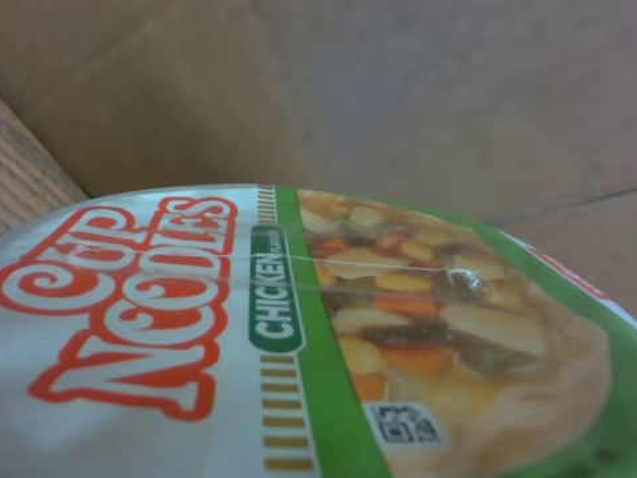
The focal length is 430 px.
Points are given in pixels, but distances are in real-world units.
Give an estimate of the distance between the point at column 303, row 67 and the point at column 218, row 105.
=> approximately 1.8 inches
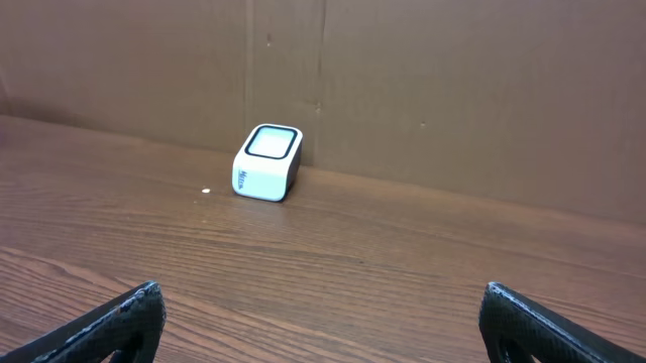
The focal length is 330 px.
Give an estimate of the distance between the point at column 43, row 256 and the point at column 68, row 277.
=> approximately 2.3 inches
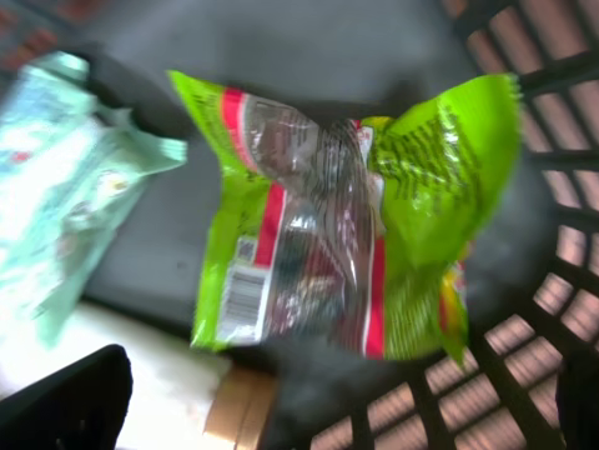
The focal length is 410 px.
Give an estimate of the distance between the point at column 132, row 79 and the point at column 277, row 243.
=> approximately 4.3 inches
